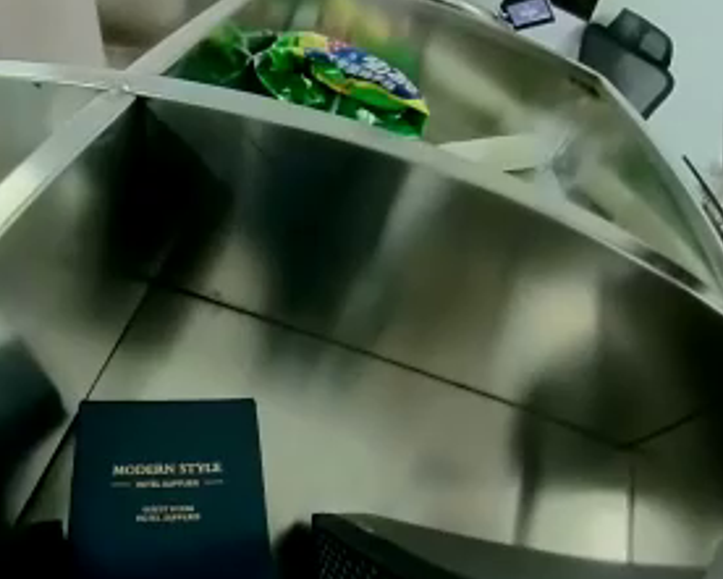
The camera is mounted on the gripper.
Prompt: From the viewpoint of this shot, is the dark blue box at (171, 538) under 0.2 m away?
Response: Yes.

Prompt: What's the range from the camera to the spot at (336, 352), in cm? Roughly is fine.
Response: The estimated depth of the spot at (336, 352) from the camera is 15 cm.

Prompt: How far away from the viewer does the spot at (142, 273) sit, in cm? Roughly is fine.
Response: In camera coordinates, the spot at (142, 273) has a depth of 12 cm.

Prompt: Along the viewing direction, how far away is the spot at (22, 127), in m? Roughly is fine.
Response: From the viewpoint of this photo, the spot at (22, 127) is 0.09 m away.

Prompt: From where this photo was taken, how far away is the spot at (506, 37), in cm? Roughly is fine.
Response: In camera coordinates, the spot at (506, 37) has a depth of 26 cm.

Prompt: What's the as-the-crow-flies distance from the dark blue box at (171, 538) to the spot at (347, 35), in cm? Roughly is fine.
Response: As the crow flies, the dark blue box at (171, 538) to the spot at (347, 35) is 31 cm.

